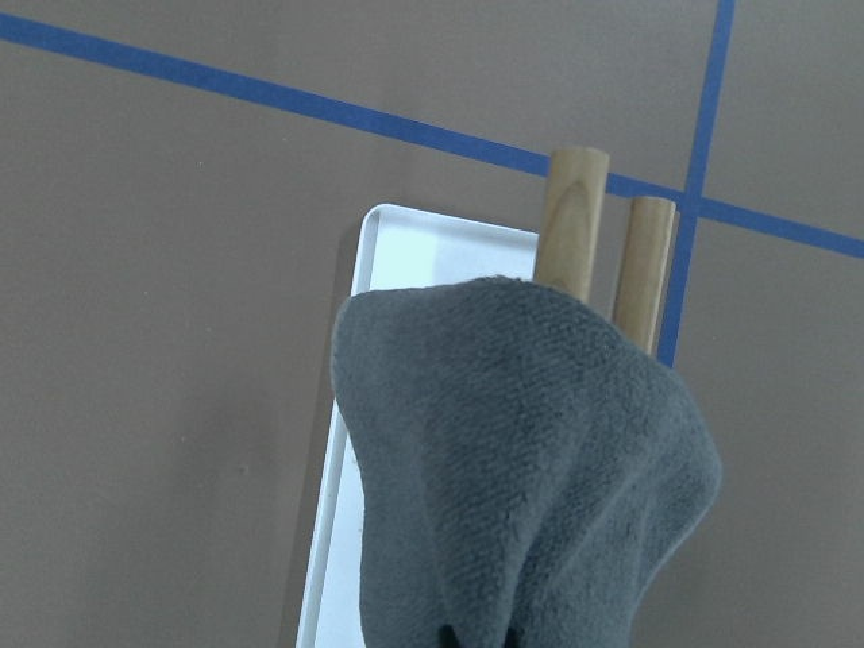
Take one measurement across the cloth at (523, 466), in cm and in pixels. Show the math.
Actual size ≈ 8.0 cm
Endpoints: (363, 485), (713, 444)
Size in the image = √((713 − 363)² + (485 − 444)²) = 352 px
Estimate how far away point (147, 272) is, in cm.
25.8
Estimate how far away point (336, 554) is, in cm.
28.1
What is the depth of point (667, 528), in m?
0.137
